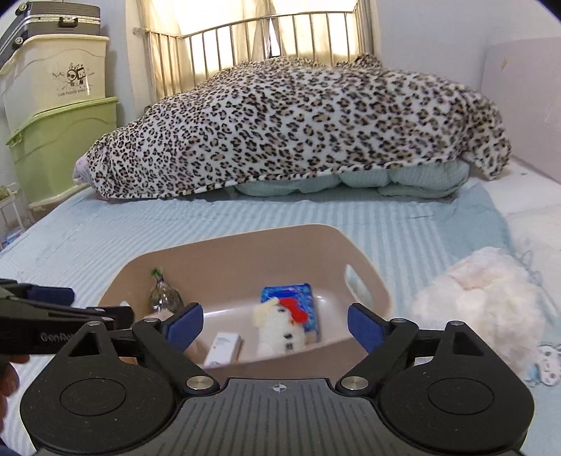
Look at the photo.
Input: Camera-to-spot at x=419, y=118 range? (in inches)
Output: 20.1 inches.
Input: what's the real distance the beige plastic basket @ x=245, y=239 to the spot at x=480, y=115
(in inches)
Output: 26.2 inches.
Input: How far do you reckon the spot at x=433, y=199 is from the metal bed rail @ x=267, y=35? (in inches)
Output: 67.1 inches.
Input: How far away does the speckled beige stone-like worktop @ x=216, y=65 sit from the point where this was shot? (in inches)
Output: I can't tell, because I don't see any speckled beige stone-like worktop.
Input: What distance separates the leopard-print blanket @ x=298, y=130 from the camera? (in inches)
Output: 23.5 inches.
Input: The spot at x=448, y=203 from the spot at x=214, y=371, distance? (in inches)
Output: 27.9 inches.
